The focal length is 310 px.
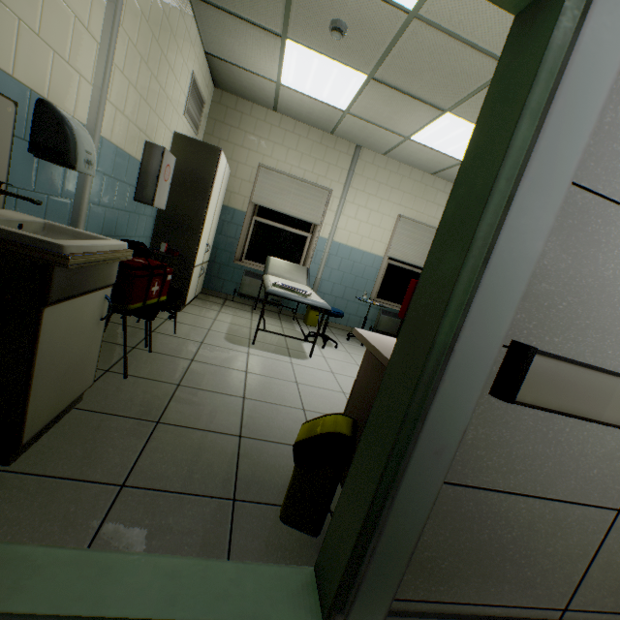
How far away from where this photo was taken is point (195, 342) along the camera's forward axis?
3264 mm

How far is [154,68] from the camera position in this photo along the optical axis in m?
2.82

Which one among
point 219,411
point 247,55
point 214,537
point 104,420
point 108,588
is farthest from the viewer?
point 247,55

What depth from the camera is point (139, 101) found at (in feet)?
8.92

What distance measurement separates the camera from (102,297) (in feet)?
5.48

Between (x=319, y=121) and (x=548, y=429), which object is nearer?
(x=548, y=429)

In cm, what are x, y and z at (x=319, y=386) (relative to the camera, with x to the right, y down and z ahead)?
(9, 77, 313)

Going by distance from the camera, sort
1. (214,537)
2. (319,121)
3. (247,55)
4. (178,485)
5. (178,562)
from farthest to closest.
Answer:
(319,121)
(247,55)
(178,485)
(214,537)
(178,562)

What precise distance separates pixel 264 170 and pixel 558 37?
5.05m

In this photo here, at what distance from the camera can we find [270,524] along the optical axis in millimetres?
1423

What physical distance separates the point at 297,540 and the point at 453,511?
723 millimetres

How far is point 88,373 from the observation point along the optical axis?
1.75 meters

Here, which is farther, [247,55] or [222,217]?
[222,217]

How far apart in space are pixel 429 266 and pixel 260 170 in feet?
16.4

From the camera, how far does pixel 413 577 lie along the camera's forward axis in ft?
3.60

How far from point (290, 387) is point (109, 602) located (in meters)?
1.98

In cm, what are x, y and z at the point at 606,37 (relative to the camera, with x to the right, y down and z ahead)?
(73, -67, 76)

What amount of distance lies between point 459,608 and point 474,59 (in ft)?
12.6

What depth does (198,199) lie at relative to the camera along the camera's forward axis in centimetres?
384

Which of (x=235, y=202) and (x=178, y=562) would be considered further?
(x=235, y=202)

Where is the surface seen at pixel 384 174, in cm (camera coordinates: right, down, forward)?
(136, -248, 568)

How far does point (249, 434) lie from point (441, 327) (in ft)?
5.15

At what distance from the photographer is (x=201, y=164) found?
3.76 meters
